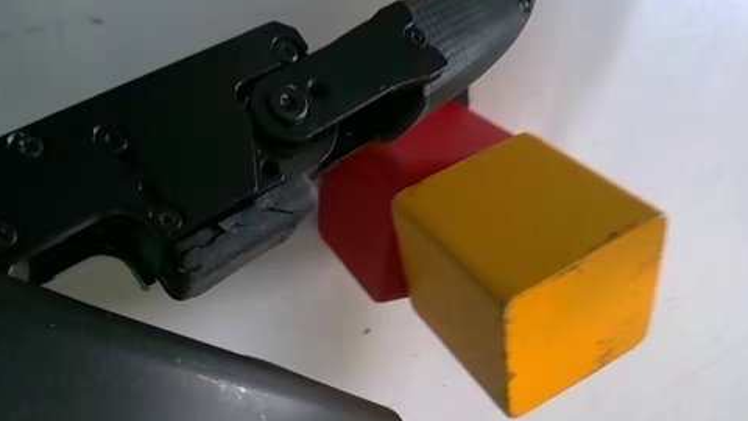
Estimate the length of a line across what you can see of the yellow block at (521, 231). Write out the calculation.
True size ≈ 6.5 cm
Opposite edges: (475, 154), (603, 366)
Apparent size = √((603 - 475)² + (366 - 154)²) = 248 px
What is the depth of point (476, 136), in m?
0.175
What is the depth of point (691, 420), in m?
0.489
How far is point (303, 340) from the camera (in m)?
0.247
